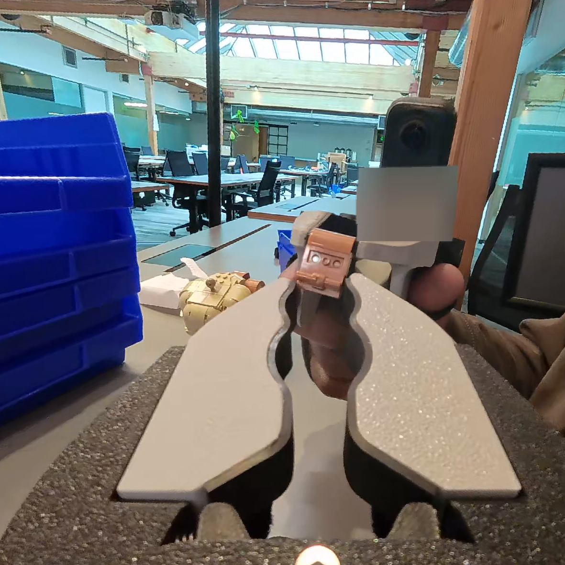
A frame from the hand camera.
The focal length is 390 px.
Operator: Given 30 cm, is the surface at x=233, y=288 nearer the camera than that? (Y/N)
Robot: N
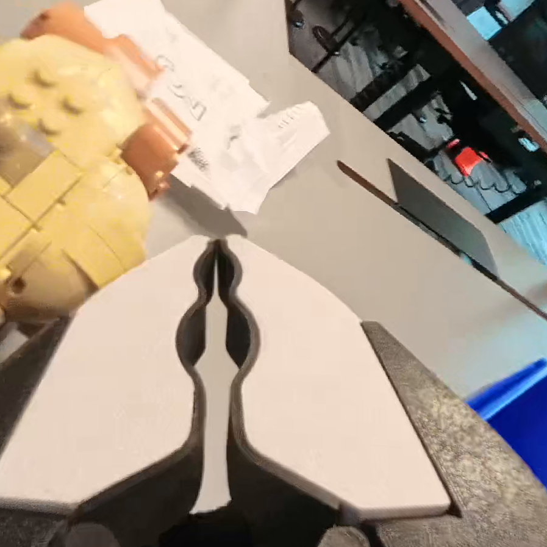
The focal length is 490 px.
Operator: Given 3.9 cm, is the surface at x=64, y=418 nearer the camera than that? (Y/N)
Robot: N
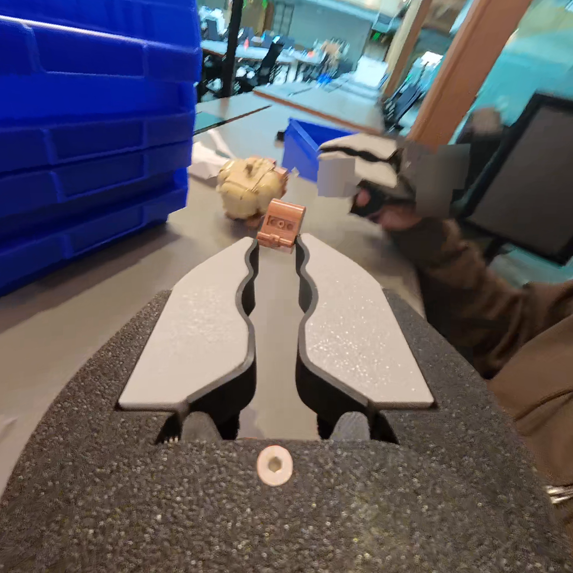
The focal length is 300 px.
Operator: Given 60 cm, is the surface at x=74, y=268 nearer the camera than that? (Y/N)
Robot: Y
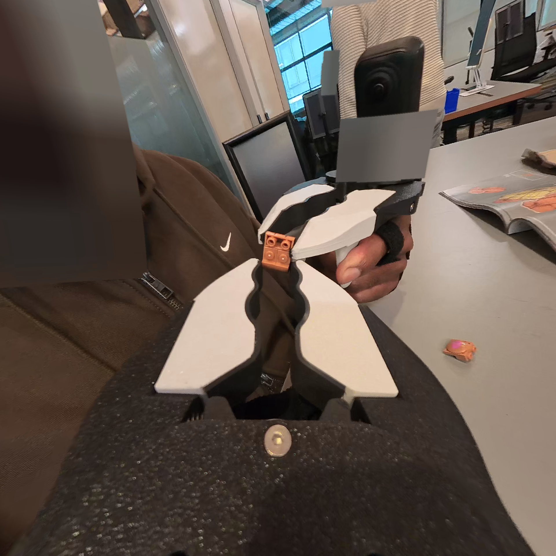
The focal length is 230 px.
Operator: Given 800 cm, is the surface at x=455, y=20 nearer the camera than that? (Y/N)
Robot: Y
